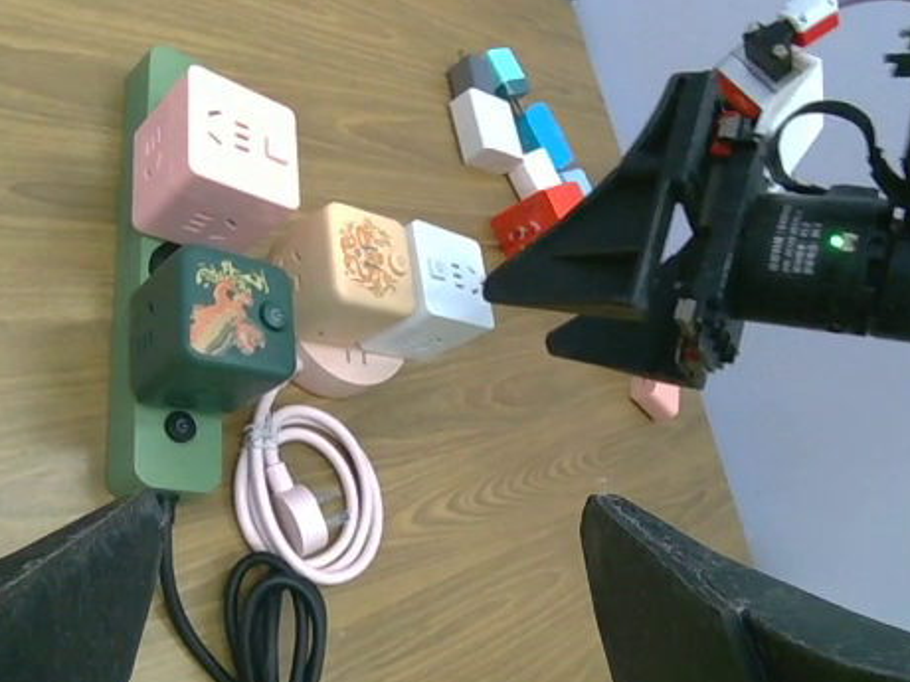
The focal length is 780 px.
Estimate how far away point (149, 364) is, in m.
0.331
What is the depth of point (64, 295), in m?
0.372
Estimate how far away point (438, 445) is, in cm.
52.8
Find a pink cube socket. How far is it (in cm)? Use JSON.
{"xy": [218, 145], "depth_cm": 34.6}
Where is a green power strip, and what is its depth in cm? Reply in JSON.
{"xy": [143, 459], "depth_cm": 34.8}
